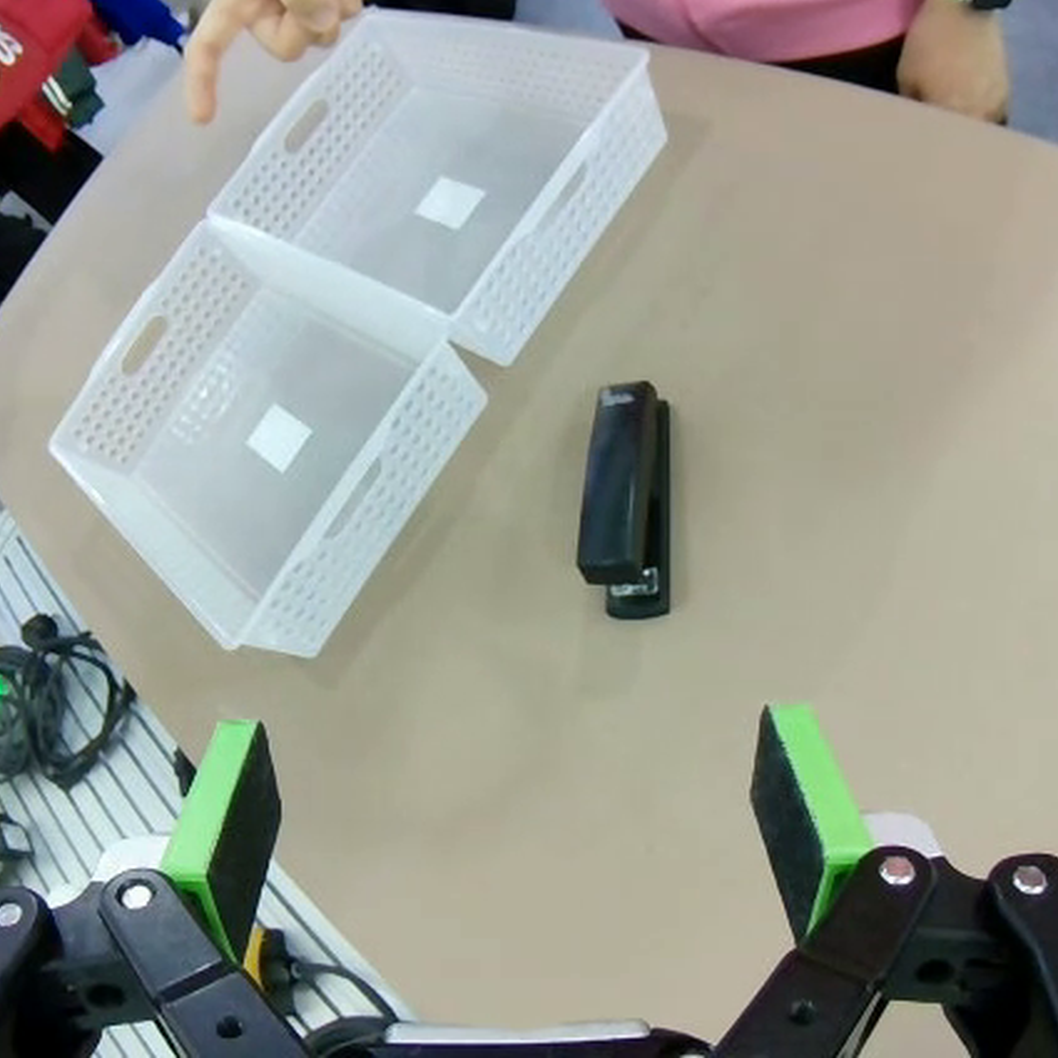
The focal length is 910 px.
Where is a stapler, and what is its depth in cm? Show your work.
Location: (626, 499)
Edge pixels: (624, 384), (624, 618)
Span in pixels = 618 − 384 = 234 px
Real span ≈ 11.9 cm
Depth = focal length × real span ÷ span in pixels = 910 × 11.9 ÷ 234 = 46.3 cm
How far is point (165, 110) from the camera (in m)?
0.932
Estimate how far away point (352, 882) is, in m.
0.461
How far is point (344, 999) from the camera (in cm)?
57.4
